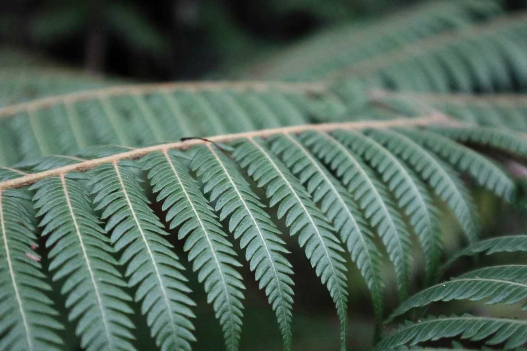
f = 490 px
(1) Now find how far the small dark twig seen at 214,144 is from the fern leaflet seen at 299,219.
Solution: 47 millimetres
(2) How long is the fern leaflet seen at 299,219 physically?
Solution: 79 millimetres
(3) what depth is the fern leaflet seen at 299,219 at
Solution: 165 millimetres
